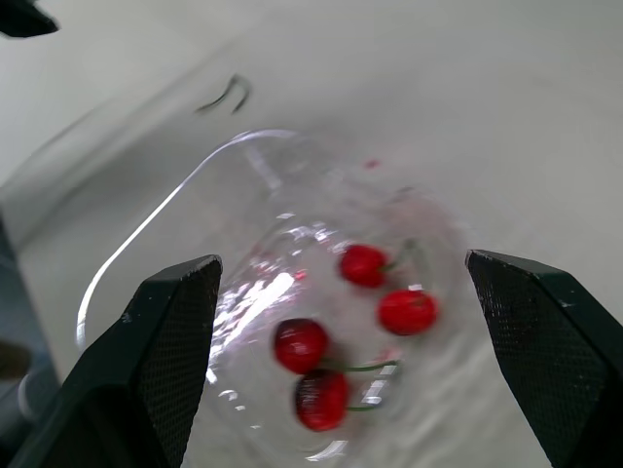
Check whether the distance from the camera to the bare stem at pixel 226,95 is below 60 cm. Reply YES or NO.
YES
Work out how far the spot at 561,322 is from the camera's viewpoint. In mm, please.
about 65 mm
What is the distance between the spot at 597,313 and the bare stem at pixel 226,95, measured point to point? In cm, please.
about 34.6 cm
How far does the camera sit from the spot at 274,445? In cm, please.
about 20.2 cm
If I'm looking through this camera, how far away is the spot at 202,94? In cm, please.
about 36.3 cm
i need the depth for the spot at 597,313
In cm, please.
about 6.4 cm
